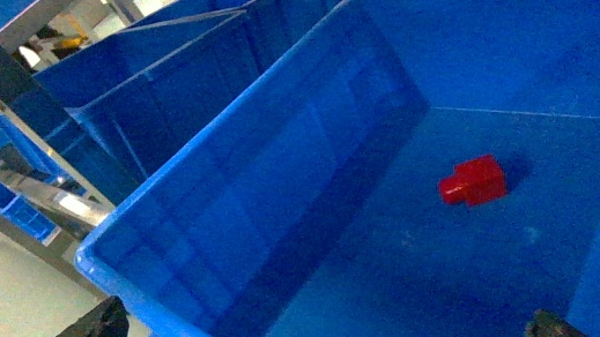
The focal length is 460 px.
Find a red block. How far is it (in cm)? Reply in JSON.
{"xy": [474, 181], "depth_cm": 43.1}
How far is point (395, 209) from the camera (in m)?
0.472
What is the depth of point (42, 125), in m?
0.455
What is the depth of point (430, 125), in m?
0.527
